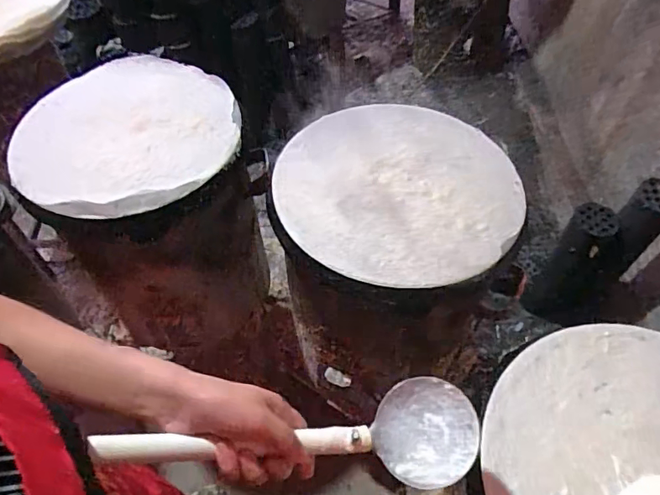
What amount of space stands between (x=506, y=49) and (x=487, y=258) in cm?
155.0

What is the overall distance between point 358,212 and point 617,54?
1340mm

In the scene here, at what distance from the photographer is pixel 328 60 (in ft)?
6.572

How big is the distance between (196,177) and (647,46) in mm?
1337

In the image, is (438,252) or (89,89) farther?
(89,89)

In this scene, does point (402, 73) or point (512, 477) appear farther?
point (402, 73)

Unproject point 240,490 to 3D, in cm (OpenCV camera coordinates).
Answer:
(-21.9, 59.6, 121.1)

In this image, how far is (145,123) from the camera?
821mm

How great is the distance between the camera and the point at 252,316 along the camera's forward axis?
1161mm

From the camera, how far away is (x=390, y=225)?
68.9 cm

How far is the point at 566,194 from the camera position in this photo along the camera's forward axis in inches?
64.05

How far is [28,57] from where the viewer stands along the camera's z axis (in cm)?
90.0

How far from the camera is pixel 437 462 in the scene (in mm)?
448

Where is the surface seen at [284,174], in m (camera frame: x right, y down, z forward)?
(-0.069, -0.111, 0.746)

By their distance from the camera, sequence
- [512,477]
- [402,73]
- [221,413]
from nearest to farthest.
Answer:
[221,413] < [512,477] < [402,73]

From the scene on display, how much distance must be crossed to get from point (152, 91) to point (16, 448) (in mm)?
752

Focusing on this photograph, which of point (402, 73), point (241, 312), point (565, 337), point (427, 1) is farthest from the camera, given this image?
point (402, 73)

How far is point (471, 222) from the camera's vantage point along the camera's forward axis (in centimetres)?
70.4

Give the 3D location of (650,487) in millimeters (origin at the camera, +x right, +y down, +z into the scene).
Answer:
(324, 242, 501)

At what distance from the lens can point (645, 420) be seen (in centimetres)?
55.0

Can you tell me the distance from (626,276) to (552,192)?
1.423ft

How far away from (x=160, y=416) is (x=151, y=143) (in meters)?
0.533

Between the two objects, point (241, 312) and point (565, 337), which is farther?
point (241, 312)
